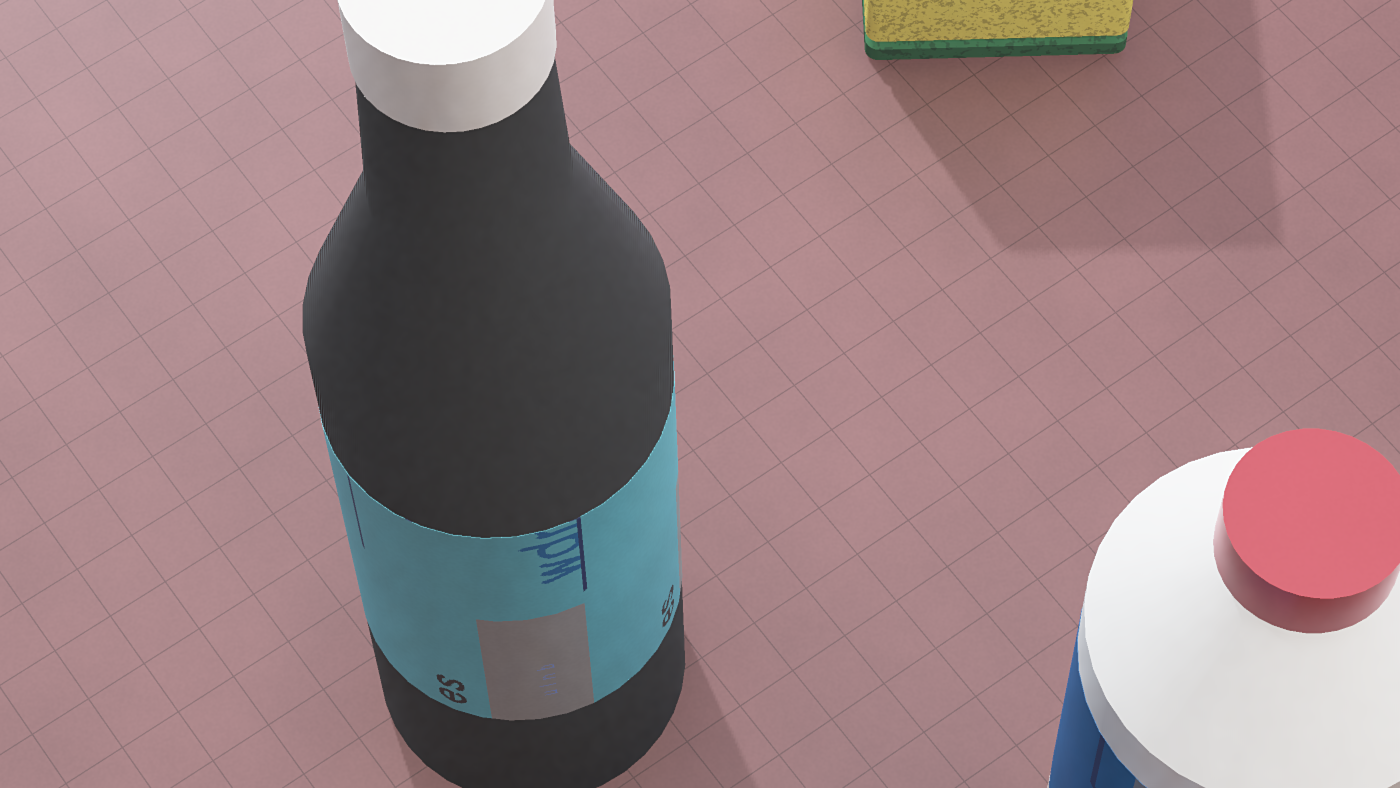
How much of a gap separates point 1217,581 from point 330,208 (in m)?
0.248

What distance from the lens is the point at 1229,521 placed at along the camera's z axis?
1.815ft

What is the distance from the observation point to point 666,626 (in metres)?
0.647

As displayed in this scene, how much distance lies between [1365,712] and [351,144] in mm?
277

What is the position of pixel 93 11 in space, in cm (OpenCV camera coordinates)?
(-13.2, -8.3, 76.7)

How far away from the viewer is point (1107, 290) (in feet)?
2.394

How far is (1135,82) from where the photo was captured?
754mm

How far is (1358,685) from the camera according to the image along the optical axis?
56.6cm

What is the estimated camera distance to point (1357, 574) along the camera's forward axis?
1.800ft

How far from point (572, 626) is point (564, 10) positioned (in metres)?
0.198

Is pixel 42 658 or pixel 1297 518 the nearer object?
pixel 1297 518

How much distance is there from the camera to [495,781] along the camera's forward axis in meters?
0.669

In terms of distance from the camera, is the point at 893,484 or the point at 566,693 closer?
the point at 566,693

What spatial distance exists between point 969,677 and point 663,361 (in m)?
0.147

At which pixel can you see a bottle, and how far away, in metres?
(498, 407), 0.546 metres

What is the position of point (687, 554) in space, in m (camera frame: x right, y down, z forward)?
(-0.002, 0.032, 0.702)

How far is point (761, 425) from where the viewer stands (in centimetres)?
71.6

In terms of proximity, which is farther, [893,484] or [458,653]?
[893,484]
